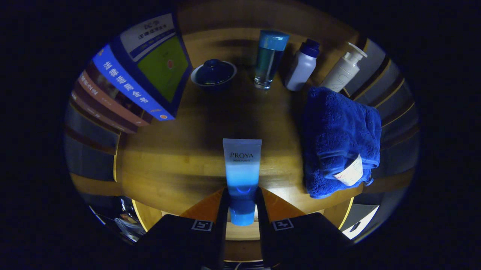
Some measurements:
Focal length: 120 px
> is the blue tube thinner than 70 mm across
Yes.
> Report the depth value at the wooden counter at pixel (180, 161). (Unit: mm) Digits only.
168
> Find the depth of the blue tube. (Unit: mm) Digits only.
118
